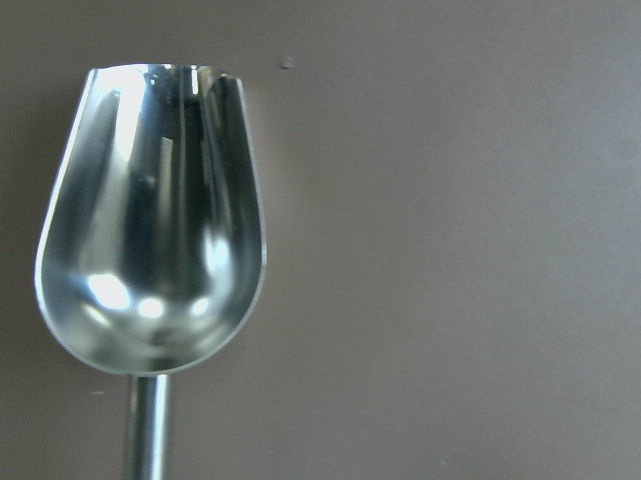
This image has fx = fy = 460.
Not the pixel distance, the real one: how far is the point at x=51, y=396 from the point at x=422, y=445?
199mm

how far away is the point at x=143, y=386 from the point at x=455, y=259
174mm

For this image, determine the depth of the point at x=478, y=141.
243mm

Please report the distance between the lens and the point at x=244, y=161.
219mm

For the log: distance between the point at x=333, y=362 and the point at x=478, y=141?
140mm

Need depth of the point at x=51, y=396 from the camera.
242mm

distance camera the point at x=143, y=386
233mm

